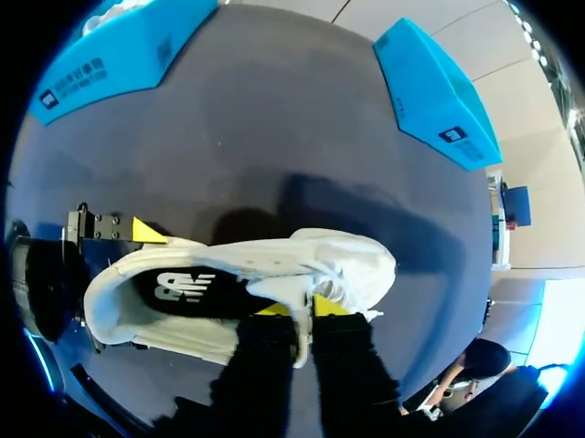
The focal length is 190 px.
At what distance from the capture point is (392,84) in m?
0.294

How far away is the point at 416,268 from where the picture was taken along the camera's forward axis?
293 mm

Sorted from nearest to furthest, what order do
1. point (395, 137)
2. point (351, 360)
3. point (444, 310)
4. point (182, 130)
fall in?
point (351, 360) → point (182, 130) → point (395, 137) → point (444, 310)

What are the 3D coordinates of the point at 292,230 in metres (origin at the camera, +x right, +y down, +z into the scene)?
(-0.014, 0.007, 0.216)

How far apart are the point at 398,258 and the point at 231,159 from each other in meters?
0.274

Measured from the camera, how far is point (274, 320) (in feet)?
0.288

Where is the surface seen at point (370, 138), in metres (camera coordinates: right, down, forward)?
(0.102, -0.136, 0.270)

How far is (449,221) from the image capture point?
349 mm

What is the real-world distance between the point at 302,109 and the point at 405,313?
1.199ft

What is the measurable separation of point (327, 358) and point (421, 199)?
333 mm

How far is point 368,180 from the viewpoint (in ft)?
0.856

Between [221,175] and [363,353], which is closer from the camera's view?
[363,353]

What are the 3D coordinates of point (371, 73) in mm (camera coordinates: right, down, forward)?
(139, -318, 295)

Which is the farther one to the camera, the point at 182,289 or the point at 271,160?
the point at 271,160

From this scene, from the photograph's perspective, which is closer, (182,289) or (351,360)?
(351,360)

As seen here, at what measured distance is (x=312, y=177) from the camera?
0.229 meters

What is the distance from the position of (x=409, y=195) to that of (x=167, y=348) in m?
0.373

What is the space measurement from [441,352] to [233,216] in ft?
1.948

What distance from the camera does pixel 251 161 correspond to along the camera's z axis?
203mm

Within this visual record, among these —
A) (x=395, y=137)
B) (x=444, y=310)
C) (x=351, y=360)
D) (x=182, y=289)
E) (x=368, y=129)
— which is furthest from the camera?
(x=444, y=310)

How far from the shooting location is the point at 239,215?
19.5 centimetres

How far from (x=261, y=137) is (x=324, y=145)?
8.3 centimetres

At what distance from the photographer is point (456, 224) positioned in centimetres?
36.5
